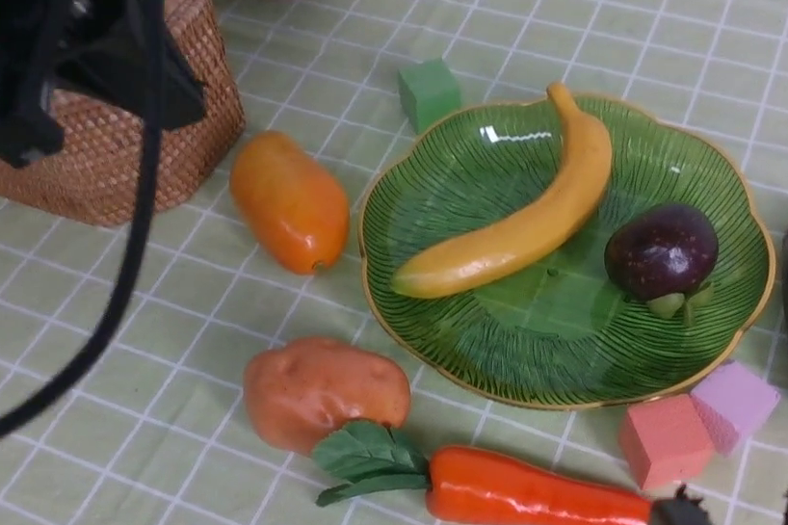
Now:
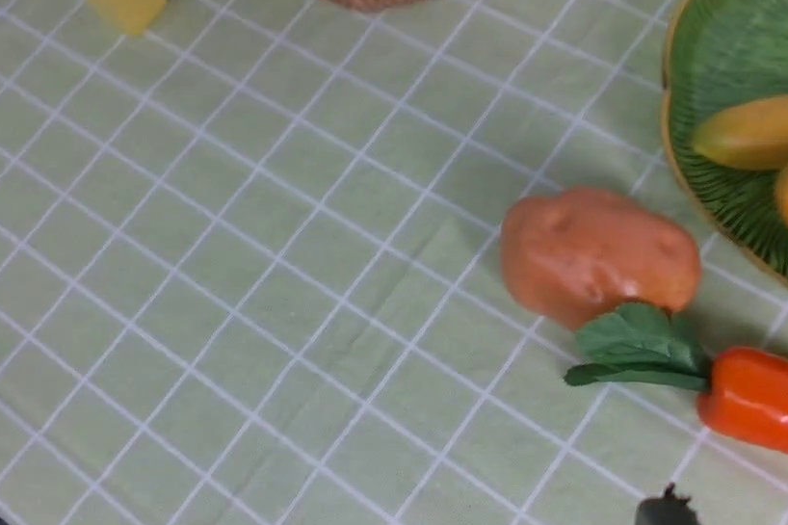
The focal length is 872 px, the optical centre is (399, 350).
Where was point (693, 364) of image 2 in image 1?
[413, 465]
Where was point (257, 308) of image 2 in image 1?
[21, 493]
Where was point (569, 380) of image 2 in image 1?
[320, 502]
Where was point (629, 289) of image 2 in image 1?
[353, 411]
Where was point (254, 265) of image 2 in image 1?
[16, 454]
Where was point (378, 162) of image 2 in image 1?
[130, 347]
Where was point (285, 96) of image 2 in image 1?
[38, 303]
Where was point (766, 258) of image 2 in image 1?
[460, 376]
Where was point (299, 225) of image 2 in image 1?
[58, 412]
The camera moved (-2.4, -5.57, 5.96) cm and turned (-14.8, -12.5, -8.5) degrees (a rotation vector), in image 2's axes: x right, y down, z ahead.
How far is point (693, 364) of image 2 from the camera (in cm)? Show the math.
Match in image 1: (413, 465)
Lens distortion: small
With the camera's turn undone = (413, 465) rotated by (14.8, 12.5, 8.5) degrees = (607, 254)
Disparity in y = 254 - 364 = -110 px
Pixels from centre = 254 - 350 = -96 px
Depth = (focal length · move down - pixels from centre · move ahead) / disparity = (872 · (-5.57) - (-96) · 5.96) / (-110) = (-4857.04 - (-572.16)) / (-110) = -4284.88 / (-110) = 39.0 cm
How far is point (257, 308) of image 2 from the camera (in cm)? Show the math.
Match in image 1: (21, 493)
Lens distortion: small
With the camera's turn undone = (21, 493) rotated by (14.8, 12.5, 8.5) degrees = (232, 224)
Disparity in y = 224 - 308 = -84 px
Pixels from centre = 224 - 350 = -126 px
Depth = (focal length · move down - pixels from centre · move ahead) / disparity = (872 · (-5.57) - (-126) · 5.96) / (-84) = (-4857.04 - (-750.96)) / (-84) = -4106.08 / (-84) = 48.9 cm
